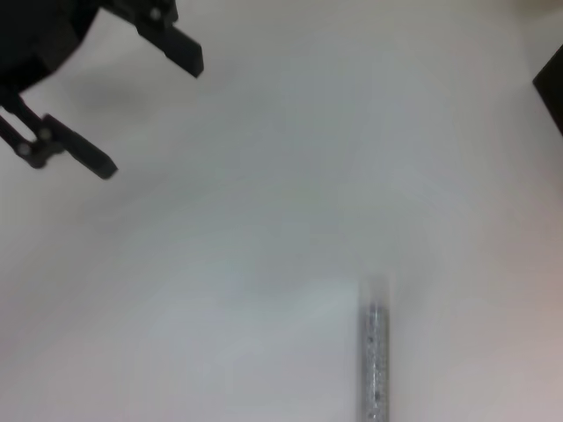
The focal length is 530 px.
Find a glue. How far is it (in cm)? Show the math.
Location: (376, 352)
Edges: (356, 347), (389, 347)
Apparent span = 389 - 356 = 33 px
Physical span ≈ 1.7 cm
Depth = focal length · physical span / apparent span = 530 · 1.7 / 33 = 27.3 cm
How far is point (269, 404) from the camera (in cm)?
28.1
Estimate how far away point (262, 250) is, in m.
0.301
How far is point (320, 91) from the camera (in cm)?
32.6
